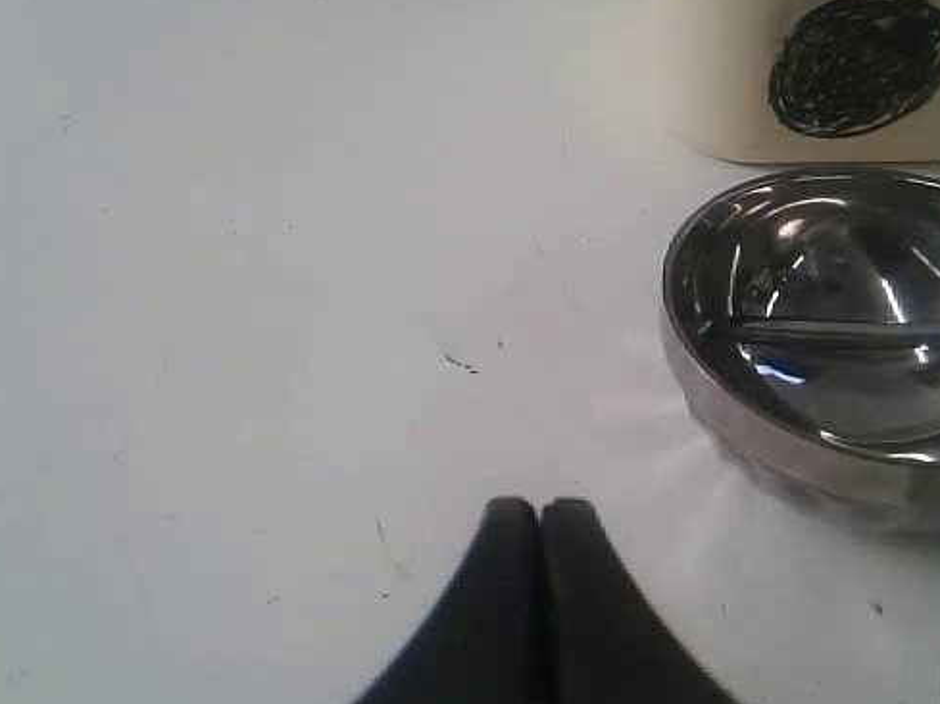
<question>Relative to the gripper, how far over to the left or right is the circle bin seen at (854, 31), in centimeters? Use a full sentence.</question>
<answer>Measured left/right from the fingertips, the circle bin seen at (854, 31) sits 11.7 cm to the right.</answer>
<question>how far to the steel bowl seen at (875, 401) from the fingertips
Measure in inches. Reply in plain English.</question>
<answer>Straight-line range from the fingertips to the steel bowl seen at (875, 401): 6.9 in.</answer>
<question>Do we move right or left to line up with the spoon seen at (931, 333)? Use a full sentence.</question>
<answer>With respect to the fingers, the spoon seen at (931, 333) is located on the right.</answer>
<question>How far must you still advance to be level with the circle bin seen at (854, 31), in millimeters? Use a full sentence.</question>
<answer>The fingertips would draw even with the circle bin seen at (854, 31) after a forward move of 258 mm.</answer>
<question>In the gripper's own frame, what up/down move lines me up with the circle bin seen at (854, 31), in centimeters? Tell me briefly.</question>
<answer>The gripper should go 4.7 cm up.</answer>
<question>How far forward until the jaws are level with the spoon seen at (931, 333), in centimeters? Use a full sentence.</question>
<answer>Along where the gripper points, the separation between its tips and the spoon seen at (931, 333) is 13.8 cm.</answer>
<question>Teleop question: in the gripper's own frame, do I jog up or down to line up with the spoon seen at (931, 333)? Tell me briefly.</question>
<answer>Shift down.</answer>
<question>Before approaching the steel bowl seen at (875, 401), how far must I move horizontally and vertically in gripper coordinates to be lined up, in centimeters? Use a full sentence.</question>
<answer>The gripper should go 9.6 cm to the right and 4.4 cm down.</answer>
